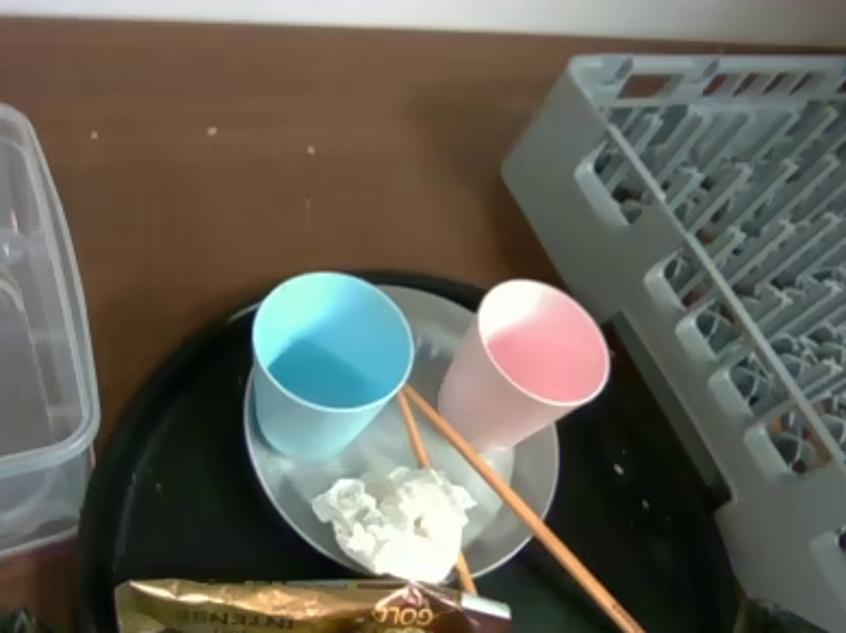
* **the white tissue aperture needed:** 55mm
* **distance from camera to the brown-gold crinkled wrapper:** 313mm
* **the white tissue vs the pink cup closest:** The white tissue
